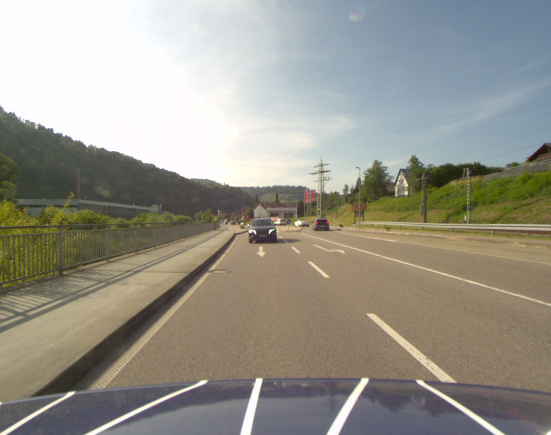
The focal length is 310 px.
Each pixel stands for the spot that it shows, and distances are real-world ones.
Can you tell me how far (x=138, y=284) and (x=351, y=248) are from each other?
1150cm

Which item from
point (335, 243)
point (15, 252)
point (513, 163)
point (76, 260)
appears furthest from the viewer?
point (513, 163)

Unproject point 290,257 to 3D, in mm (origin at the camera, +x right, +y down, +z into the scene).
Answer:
(601, 1704, 13245)

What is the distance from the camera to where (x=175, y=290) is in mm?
6715

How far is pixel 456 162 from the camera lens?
268 feet

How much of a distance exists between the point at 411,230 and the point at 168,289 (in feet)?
89.4

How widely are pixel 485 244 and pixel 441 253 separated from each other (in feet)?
16.4

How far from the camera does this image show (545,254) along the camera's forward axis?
12469mm

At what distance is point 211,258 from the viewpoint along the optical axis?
1223 cm

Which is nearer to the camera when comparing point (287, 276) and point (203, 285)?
point (203, 285)

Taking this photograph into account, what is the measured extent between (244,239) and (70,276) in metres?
18.0

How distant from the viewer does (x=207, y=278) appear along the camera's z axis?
898cm

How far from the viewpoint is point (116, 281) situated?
295 inches

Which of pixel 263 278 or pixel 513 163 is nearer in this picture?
pixel 263 278

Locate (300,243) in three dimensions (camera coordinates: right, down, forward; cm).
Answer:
(149, 166, 1986)

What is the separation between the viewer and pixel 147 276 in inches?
318

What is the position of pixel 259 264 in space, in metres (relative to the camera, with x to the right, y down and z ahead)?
(-0.62, 1.73, 11.46)

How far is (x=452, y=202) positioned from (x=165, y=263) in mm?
49727

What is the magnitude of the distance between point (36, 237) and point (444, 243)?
18.6 meters

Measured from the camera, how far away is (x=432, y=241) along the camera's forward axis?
18.8 metres

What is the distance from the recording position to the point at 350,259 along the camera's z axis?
484 inches

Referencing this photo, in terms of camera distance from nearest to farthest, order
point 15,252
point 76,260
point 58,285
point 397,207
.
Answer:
point 15,252 → point 58,285 → point 76,260 → point 397,207

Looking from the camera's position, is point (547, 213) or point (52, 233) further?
point (547, 213)
